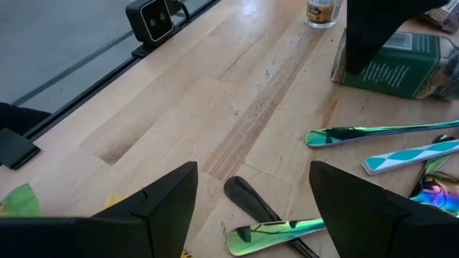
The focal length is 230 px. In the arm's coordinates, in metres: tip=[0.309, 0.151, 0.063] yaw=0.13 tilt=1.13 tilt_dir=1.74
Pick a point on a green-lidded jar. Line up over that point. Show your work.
Green-lidded jar: at (412, 72)
Going straight down, the gripper lands at: (254, 220)
Gap right in the image: about 0.141 m
Gap up in the image: about 0.109 m
Image right, in the arm's axes = (cos(yaw), sin(yaw)) = (cos(0.13), sin(0.13)) = (0.992, 0.130)
Image up, in the arm's axes = (-sin(yaw), cos(yaw)) = (-0.130, 0.992)
Move = gap right * image right + gap up * image up = 0.141 * (0.992, 0.130) + 0.109 * (-0.130, 0.992) = (0.126, 0.126) m
New position = tip + move = (0.309, 0.151) + (0.126, 0.126) = (0.435, 0.277) m
Length of the move = sqrt(0.126^2 + 0.126^2) = 0.178 m
Lined up before the move (within 0.02 m)? 0.178 >= 0.02, so no
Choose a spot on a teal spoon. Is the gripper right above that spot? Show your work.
Teal spoon: at (324, 137)
Going straight down, the gripper lands at: (254, 220)
Gap right in the image: about 0.060 m
Gap up in the image: about 0.062 m
Image right, in the arm's axes = (cos(yaw), sin(yaw)) = (cos(0.13), sin(0.13)) = (0.992, 0.130)
Image up, in the arm's axes = (-sin(yaw), cos(yaw)) = (-0.130, 0.992)
Move = gap right * image right + gap up * image up = 0.060 * (0.992, 0.130) + 0.062 * (-0.130, 0.992) = (0.051, 0.069) m
New position = tip + move = (0.309, 0.151) + (0.051, 0.069) = (0.360, 0.220) m
Length of the move = sqrt(0.051^2 + 0.069^2) = 0.086 m
Lined up (within 0.02 m)? 0.086 >= 0.02, so no
